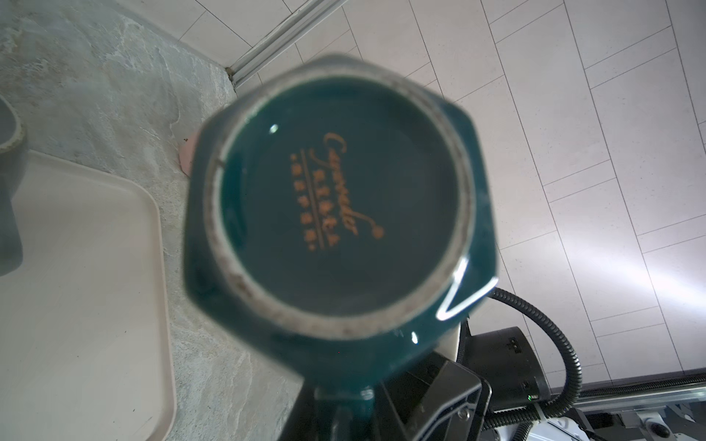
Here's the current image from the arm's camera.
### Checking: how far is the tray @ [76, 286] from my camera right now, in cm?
Approx. 22.8 cm.

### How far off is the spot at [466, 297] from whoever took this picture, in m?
Approx. 0.064 m.

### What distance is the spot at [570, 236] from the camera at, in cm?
Approx. 54.6 cm.

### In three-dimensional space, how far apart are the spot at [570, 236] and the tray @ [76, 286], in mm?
Approx. 820 mm.

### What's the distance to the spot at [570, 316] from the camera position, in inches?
Approx. 22.7 in.

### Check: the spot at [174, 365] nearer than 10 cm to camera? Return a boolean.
False

